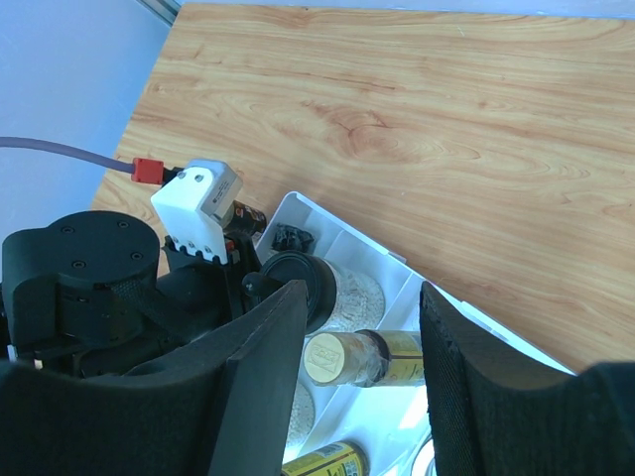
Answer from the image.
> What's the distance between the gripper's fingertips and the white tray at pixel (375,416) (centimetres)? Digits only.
26.6
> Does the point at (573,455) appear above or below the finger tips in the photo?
below
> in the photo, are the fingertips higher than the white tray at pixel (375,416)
yes
